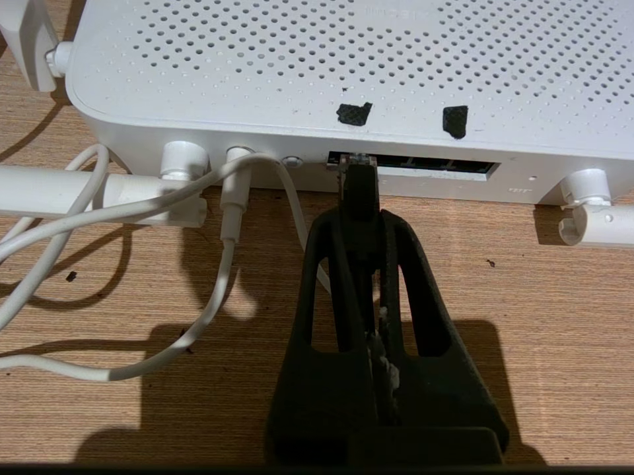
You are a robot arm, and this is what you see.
Operator: Find the distance between the point at (608, 244) and the camera. Report lengths in inches.
Robot: 5.3
Operator: Depth ordering question: the point at (296, 90) in front of the point at (557, 196) relative to the camera?
Robot: yes
Operator: How far into the scene is the point at (285, 177), counting from the camera in inches?
Robot: 5.6
Operator: Estimate the distance from the camera to the point at (296, 206). Report lengths in inches.
Robot: 5.8
Operator: Would you say the point at (434, 76) lies more than 11 in from where the camera is?
Robot: no
Operator: From this vantage point, how far off is the point at (196, 272) in inches?
Robot: 5.7
